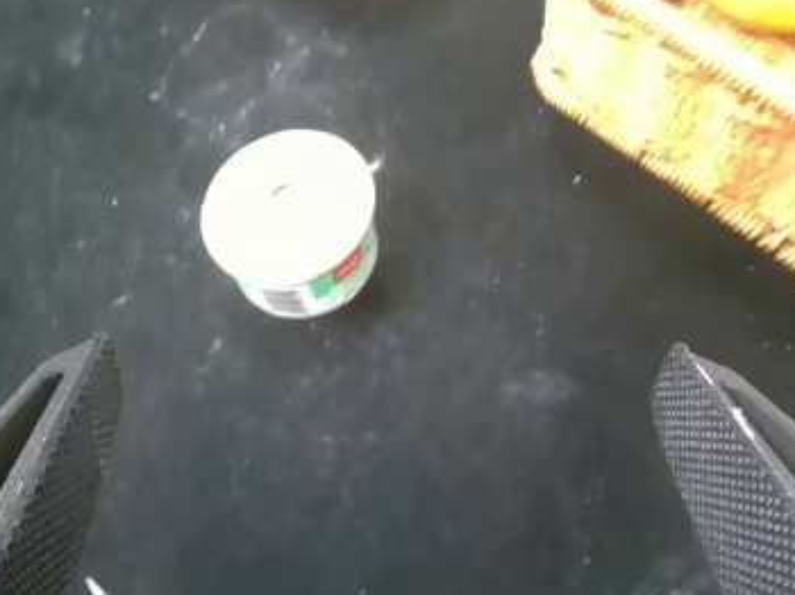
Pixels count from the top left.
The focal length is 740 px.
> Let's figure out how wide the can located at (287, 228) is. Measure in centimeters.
6.4
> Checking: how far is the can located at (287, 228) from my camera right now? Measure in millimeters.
274
